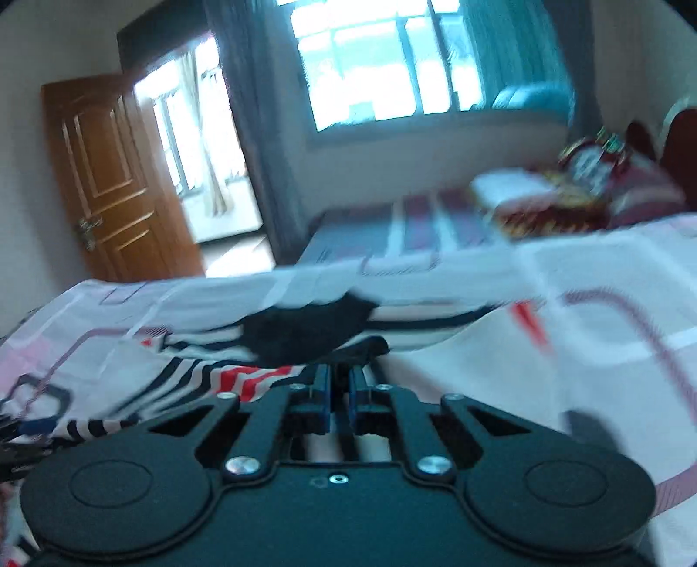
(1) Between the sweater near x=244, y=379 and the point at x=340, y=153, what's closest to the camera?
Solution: the sweater near x=244, y=379
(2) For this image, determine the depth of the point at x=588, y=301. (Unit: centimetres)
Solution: ~26.5cm
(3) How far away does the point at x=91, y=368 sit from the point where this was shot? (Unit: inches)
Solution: ~13.4in
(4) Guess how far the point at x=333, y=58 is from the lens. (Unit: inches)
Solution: ~60.1in
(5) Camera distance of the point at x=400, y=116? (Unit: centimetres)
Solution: ~159.7cm
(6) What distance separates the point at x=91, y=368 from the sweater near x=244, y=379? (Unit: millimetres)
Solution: ~278mm
